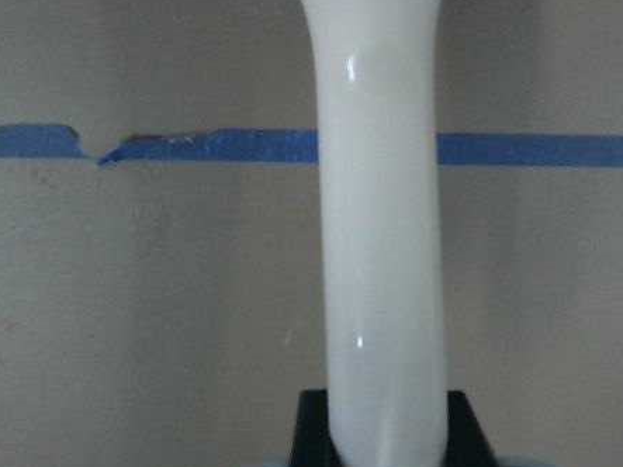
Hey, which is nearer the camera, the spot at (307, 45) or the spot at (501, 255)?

the spot at (307, 45)

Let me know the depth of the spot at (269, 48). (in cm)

around 17.8 centimeters

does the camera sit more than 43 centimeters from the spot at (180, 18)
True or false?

false

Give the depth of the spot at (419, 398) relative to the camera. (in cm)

around 12.7 centimeters

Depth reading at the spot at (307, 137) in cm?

around 18.8 centimeters

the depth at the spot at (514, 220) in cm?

around 20.1 centimeters

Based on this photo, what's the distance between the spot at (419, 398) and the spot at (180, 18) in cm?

around 11.6 centimeters

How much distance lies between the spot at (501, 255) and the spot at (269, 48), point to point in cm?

around 9.6 centimeters

